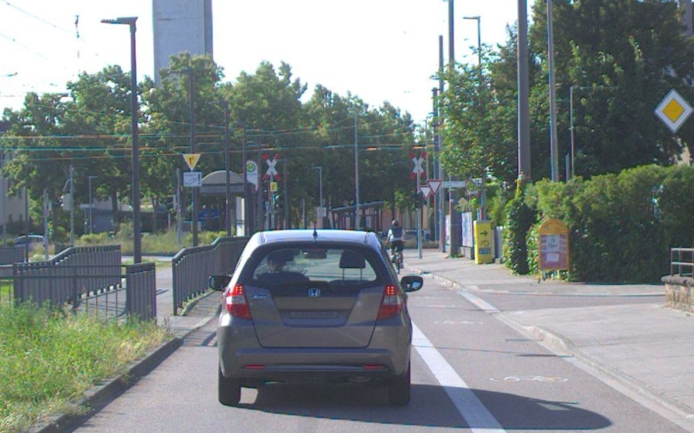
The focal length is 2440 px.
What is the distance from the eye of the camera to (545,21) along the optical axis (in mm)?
64521

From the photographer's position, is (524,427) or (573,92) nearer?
(524,427)

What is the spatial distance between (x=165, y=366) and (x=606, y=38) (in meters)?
49.2

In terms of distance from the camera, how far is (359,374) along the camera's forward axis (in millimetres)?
20064

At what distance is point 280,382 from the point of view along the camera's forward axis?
20.5 meters

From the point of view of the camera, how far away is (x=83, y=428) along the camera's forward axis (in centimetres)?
1823

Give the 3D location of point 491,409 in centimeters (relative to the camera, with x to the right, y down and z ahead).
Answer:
(122, 162, 2063)

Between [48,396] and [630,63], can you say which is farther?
[630,63]

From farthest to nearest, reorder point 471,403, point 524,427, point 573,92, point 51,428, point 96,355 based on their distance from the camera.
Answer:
point 573,92 → point 96,355 → point 471,403 → point 524,427 → point 51,428

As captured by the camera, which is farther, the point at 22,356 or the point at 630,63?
the point at 630,63

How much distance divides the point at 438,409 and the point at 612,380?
15.0 feet

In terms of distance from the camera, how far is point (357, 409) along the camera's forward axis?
20.3m

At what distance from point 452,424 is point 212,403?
258cm

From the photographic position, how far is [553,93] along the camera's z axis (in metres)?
72.0

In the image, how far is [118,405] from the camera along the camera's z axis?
20.7 metres

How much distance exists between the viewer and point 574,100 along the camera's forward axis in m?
71.7

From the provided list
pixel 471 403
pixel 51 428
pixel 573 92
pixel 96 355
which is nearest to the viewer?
pixel 51 428

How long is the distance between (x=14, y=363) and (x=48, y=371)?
3.72ft

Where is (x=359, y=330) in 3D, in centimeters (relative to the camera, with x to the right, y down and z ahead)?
(10, 93, 1995)

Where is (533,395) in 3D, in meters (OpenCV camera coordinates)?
(1.70, 1.62, 22.16)

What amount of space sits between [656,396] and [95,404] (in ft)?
19.1

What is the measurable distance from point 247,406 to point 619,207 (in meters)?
36.2

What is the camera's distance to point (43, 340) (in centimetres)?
2258
